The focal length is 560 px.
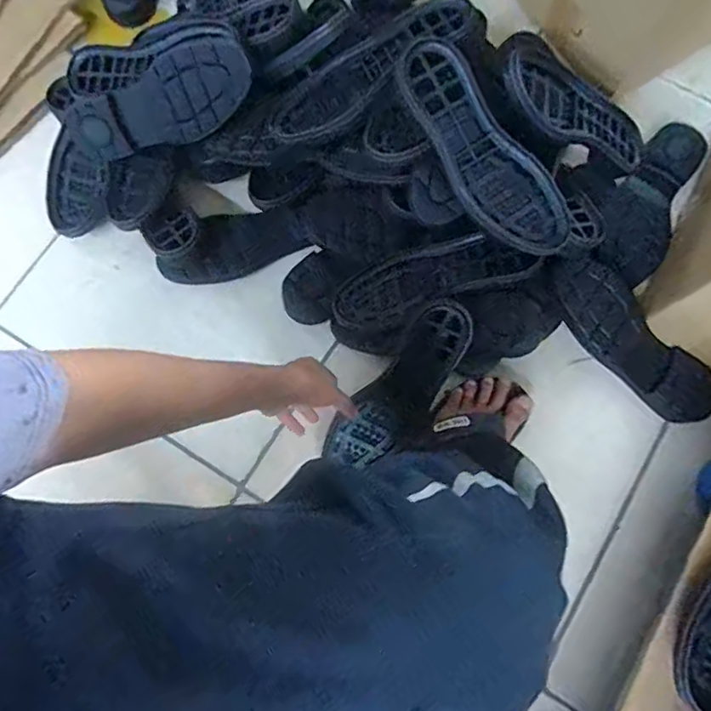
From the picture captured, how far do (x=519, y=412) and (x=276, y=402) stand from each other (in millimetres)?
313

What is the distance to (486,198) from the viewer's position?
59.4cm

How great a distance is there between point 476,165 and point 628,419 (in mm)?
377

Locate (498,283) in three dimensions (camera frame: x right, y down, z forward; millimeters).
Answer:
(169, -85, 654)

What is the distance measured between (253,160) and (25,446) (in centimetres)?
46.8

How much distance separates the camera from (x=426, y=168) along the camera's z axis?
2.006ft

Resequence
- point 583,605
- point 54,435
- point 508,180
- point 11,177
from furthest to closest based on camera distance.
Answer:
point 11,177 > point 583,605 > point 508,180 > point 54,435

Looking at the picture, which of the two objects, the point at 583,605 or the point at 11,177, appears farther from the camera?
the point at 11,177

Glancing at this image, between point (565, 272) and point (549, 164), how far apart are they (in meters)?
0.125

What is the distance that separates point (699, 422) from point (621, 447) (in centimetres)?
9.2

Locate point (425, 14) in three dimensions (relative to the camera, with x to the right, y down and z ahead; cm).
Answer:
(7.9, -38.2, 62.3)

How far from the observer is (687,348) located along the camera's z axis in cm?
66.5

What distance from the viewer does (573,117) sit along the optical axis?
641 mm

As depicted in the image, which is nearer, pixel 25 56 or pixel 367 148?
pixel 367 148

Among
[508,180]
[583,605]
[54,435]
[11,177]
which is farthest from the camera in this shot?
[11,177]

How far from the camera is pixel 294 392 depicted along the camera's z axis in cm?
52.8

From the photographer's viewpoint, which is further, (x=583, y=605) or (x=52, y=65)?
(x=52, y=65)

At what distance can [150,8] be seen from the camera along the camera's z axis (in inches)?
34.11

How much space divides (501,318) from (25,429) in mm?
518

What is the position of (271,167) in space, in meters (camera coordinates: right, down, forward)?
(-0.099, -0.221, 0.655)

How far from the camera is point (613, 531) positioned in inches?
26.53

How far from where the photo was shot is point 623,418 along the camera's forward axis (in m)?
0.708

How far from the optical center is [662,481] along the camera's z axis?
67.2 centimetres
